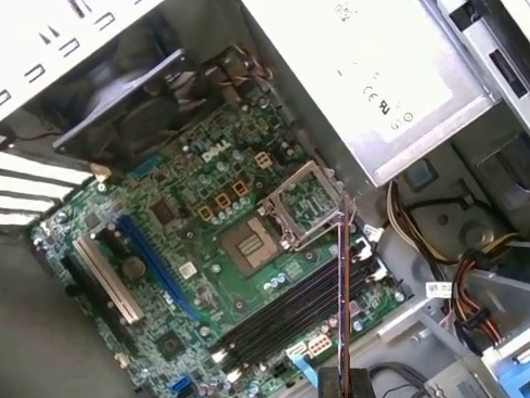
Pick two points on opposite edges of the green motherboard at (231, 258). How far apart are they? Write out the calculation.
True span ≈ 24.7 cm
Endpoints: (105, 340), (340, 189)
Apparent span = √((340 − 105)² + (340 − 189)²) = 279 px
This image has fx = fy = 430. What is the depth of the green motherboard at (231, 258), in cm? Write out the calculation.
Distance from the camera = focal length × true span ÷ apparent span = 430 × 24.7 ÷ 279 = 38.1 cm
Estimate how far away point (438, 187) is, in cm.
37.4
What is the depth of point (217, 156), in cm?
37.0
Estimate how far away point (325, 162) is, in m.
0.365
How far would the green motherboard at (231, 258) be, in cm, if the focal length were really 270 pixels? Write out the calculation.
Distance from the camera = focal length × true span ÷ apparent span = 270 × 24.7 ÷ 279 = 23.9 cm
